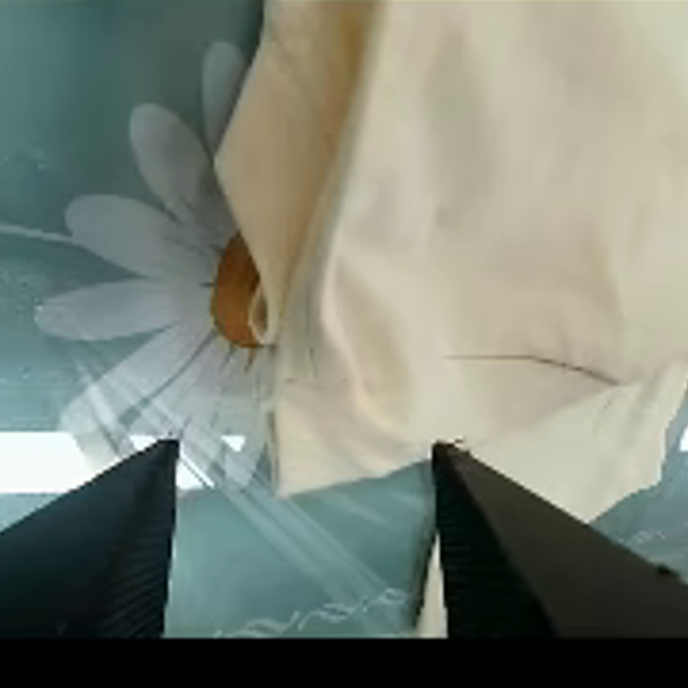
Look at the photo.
Q1. Not the pixel distance, the real one: how far is the spot at pixel (533, 441) from the spot at pixel (116, 338)?
[A] 21.0 cm [B] 12.4 cm
A1. A

Q2. does the camera sit more than 20 cm from the spot at pixel (533, 441)
[A] Yes [B] No
A2. A

Q3. Estimate the distance that separates the spot at pixel (345, 43) and the spot at pixel (322, 231).
[A] 1.7 cm [B] 4.4 cm [C] 6.9 cm [D] 2.7 cm
A3. B

Q4. Would you say the spot at pixel (345, 43) lies more than 50 cm from where the camera is?
[A] No [B] Yes
A4. A

